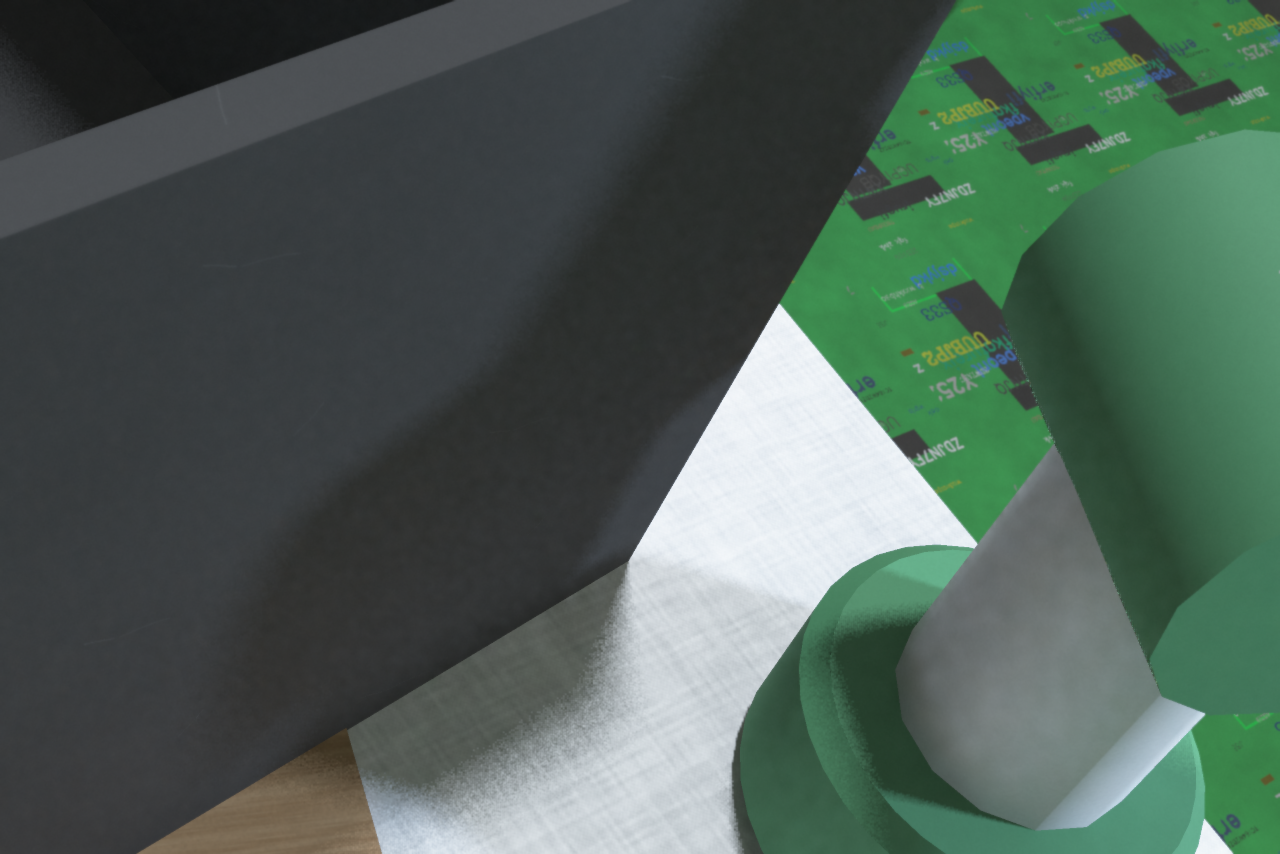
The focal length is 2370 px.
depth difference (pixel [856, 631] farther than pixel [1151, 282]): 7.1 centimetres
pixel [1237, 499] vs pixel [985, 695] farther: pixel [985, 695]
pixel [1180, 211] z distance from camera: 33.7 centimetres
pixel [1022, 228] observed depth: 202.3 centimetres
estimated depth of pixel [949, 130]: 207.4 centimetres
